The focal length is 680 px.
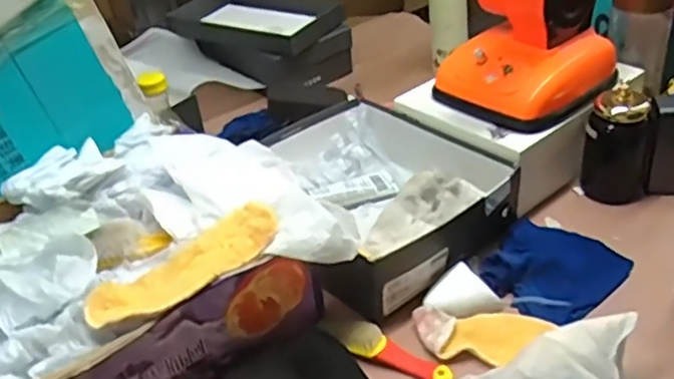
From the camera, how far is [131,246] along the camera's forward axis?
71.4 cm

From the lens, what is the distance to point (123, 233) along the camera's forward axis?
717 millimetres

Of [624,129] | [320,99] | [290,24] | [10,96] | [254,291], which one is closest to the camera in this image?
[254,291]

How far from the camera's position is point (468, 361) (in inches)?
28.31

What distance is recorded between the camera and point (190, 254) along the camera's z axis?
67.7 cm

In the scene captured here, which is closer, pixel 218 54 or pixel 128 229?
pixel 128 229

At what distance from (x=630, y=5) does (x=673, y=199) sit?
28.2cm

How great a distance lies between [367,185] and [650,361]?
419mm

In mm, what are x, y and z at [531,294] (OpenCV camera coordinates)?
(221, 119, 779)

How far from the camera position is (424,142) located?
95.4cm

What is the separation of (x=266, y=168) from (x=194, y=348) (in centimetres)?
20.3

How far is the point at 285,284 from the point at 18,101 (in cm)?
37.2

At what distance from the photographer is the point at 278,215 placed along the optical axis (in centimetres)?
70.0

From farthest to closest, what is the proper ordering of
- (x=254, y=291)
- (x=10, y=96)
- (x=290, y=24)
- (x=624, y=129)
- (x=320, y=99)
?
(x=290, y=24), (x=320, y=99), (x=624, y=129), (x=10, y=96), (x=254, y=291)

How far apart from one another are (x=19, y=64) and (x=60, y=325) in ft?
1.06

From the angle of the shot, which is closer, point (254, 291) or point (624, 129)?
point (254, 291)

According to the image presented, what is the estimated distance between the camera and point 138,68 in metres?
1.04

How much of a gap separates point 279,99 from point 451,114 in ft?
0.92

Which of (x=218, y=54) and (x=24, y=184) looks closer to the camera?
(x=24, y=184)

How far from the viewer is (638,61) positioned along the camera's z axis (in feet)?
3.31

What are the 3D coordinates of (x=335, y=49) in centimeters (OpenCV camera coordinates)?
(-0.3, -26.0, 126.8)

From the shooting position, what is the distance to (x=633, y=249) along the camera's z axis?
0.83 metres

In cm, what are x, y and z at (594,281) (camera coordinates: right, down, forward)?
(29.3, 10.5, 77.9)
